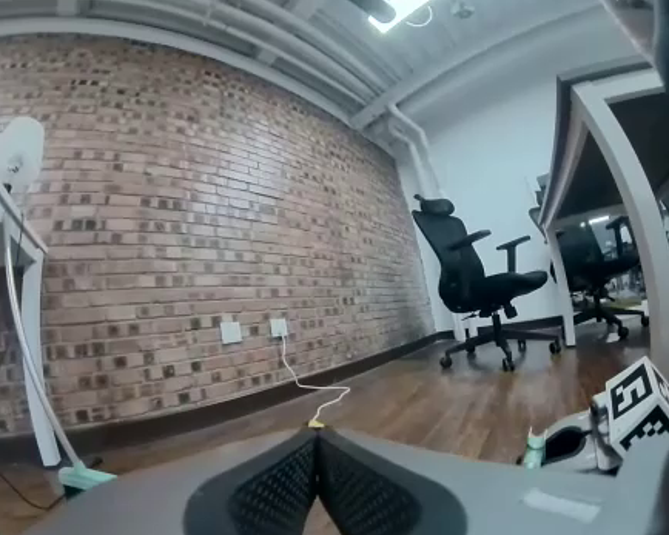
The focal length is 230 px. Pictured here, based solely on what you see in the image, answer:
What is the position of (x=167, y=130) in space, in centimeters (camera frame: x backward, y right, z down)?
(-98.9, -84.5, -76.2)

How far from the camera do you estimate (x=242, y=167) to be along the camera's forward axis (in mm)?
1264

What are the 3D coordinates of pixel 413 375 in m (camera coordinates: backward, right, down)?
(-1.165, 0.452, 0.583)

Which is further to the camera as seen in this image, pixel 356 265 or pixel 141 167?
pixel 356 265

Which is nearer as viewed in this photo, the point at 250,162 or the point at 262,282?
the point at 262,282

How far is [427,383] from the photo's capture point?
3.213 feet

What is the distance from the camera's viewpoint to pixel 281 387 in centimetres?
100.3

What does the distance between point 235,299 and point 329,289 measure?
2.035ft

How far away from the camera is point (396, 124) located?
2.406 metres

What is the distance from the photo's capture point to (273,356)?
104.1cm

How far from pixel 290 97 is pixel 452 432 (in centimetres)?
243.8

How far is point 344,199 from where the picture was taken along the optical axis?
1.876 meters

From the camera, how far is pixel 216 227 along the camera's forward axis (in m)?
1.046

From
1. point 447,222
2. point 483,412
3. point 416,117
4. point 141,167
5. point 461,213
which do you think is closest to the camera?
point 483,412

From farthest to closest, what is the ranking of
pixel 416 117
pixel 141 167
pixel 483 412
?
pixel 416 117 → pixel 141 167 → pixel 483 412

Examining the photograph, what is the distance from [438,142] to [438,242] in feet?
5.714

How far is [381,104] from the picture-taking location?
222.0 centimetres

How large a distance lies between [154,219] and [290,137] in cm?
118.0

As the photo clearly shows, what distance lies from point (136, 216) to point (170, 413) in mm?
824

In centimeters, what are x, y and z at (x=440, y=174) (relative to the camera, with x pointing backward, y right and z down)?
(-238.4, 112.3, -101.1)

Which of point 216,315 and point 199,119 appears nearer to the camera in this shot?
point 216,315

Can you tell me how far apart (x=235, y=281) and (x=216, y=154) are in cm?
73.2

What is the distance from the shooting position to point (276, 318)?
112.6 cm
